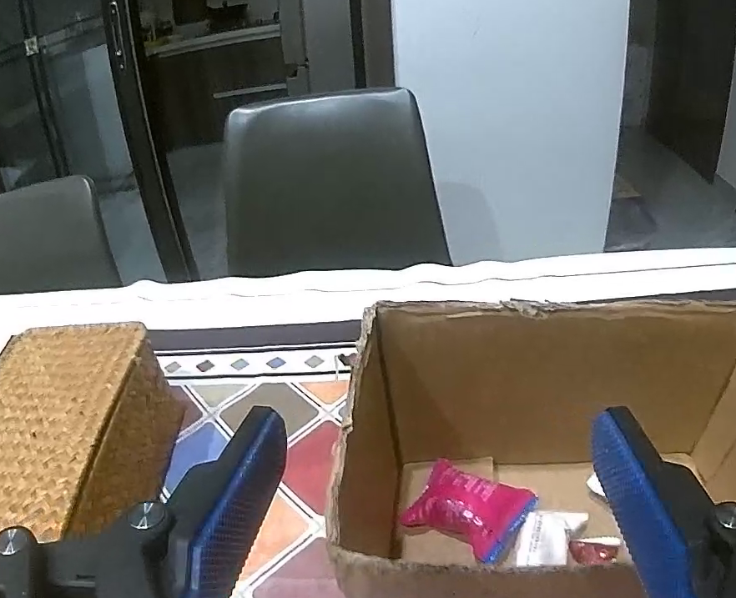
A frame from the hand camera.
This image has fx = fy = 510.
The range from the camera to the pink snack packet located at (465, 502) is 29 cm.
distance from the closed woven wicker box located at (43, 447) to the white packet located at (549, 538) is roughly 33 cm
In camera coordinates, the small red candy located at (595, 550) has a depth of 27 cm.
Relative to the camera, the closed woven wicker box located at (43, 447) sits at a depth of 29 cm.
